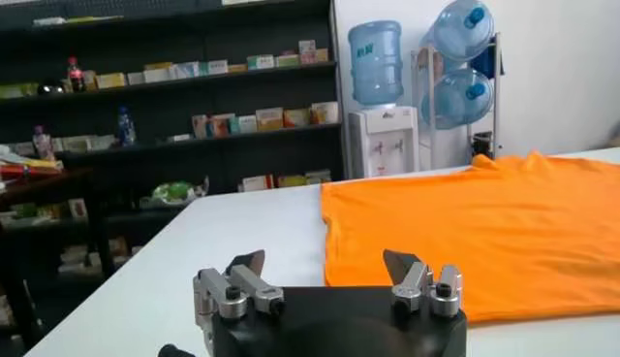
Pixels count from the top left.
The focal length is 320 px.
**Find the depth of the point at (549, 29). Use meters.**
Depth: 1.822 m.

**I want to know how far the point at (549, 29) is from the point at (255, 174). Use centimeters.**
Around 190.5 cm.

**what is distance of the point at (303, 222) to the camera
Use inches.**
About 19.6 in.

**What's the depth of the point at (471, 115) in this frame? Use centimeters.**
The depth is 154.5 cm.

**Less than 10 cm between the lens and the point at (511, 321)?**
nope

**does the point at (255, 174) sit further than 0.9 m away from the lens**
yep

